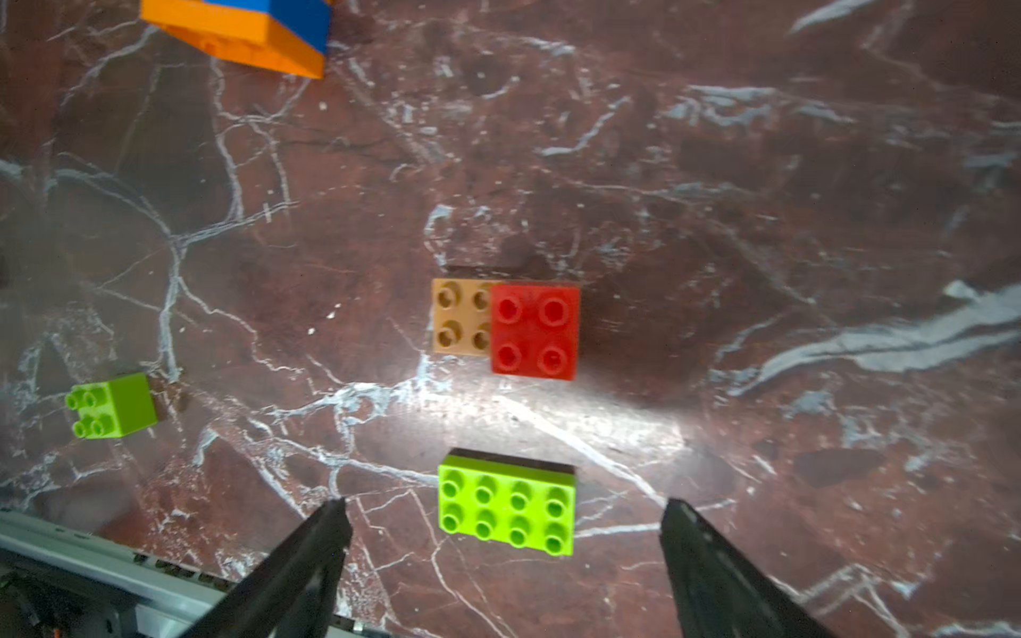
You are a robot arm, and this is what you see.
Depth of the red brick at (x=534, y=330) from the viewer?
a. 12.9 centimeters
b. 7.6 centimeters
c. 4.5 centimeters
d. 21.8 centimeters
a
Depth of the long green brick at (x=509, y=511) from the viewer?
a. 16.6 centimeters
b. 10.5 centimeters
a
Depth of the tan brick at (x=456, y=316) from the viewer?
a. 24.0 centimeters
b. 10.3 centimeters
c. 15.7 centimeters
c
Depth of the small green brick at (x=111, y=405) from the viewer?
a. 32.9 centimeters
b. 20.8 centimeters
b
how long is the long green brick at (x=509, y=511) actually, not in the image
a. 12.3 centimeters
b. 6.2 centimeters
b
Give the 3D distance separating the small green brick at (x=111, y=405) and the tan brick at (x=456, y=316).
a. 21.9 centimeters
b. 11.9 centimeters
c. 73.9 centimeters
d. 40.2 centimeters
a
